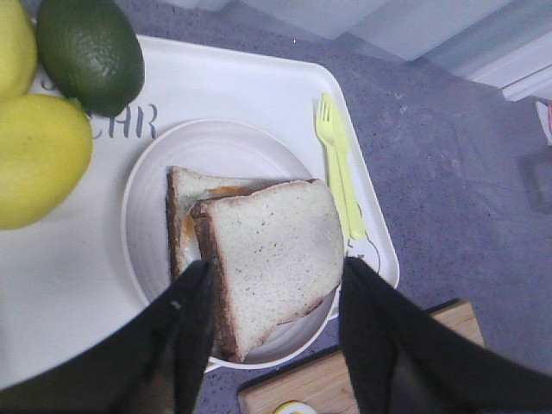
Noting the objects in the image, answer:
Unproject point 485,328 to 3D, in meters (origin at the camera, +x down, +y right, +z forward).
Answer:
(0.182, 0.270, 0.552)

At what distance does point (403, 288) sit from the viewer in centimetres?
48.2

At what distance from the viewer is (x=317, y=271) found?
35.2cm

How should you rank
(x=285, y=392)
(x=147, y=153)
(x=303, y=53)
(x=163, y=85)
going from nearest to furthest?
(x=147, y=153), (x=285, y=392), (x=163, y=85), (x=303, y=53)

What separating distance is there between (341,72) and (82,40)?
0.354 m

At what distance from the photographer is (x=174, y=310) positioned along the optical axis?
88 mm

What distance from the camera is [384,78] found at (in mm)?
603

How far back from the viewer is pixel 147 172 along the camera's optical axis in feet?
1.086

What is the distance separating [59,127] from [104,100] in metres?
0.050

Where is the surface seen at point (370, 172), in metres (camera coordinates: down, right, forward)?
(-0.018, 0.114, 0.515)

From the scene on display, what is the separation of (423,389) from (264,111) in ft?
1.271

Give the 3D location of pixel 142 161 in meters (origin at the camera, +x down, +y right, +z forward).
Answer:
(-0.019, -0.096, 0.305)

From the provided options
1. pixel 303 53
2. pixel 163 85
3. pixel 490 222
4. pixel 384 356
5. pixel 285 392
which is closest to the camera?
pixel 384 356

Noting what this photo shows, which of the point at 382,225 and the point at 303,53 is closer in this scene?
the point at 382,225

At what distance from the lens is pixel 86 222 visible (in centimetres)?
29.2

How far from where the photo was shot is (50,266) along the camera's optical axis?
0.890 feet

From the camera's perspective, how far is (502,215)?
681 millimetres

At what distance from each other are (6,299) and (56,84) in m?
0.137

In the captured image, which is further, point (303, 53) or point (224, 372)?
point (303, 53)

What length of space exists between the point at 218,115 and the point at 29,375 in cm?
25.1

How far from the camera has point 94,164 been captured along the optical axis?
0.309m

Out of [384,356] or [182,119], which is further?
[182,119]

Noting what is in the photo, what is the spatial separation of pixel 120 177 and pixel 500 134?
0.701 metres
